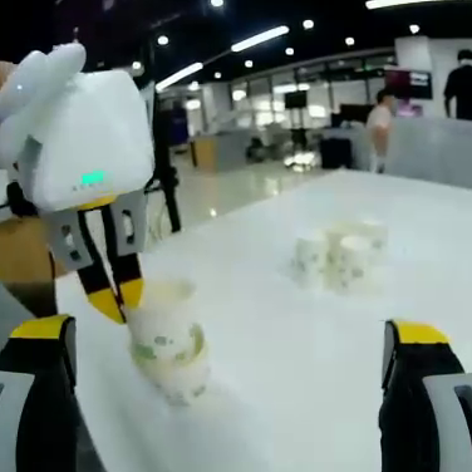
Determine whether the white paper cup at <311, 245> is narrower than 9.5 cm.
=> yes
